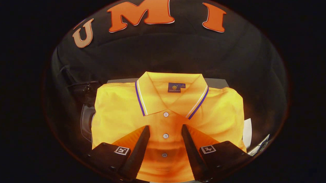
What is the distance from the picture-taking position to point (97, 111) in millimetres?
162

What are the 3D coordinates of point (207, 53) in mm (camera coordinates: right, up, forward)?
(303, 312, 479)

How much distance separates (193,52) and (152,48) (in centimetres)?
26.7

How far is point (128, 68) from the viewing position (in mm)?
618

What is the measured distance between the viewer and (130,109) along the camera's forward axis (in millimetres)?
173

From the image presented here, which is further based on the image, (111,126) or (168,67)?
(168,67)

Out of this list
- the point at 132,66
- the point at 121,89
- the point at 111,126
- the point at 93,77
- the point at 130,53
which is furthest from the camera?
the point at 93,77

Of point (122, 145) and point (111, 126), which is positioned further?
point (111, 126)

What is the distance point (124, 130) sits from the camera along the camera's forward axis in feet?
0.459

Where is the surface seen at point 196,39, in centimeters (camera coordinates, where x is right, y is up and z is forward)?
(19.8, 36.8, 39.8)

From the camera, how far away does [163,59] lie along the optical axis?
554mm

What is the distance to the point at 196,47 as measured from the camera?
1.471 feet

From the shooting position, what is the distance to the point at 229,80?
0.699 metres

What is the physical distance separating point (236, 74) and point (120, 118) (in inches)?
38.68

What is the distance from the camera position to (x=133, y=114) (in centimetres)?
16.5

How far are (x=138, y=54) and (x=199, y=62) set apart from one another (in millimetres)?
437

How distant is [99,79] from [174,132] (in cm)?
93.2
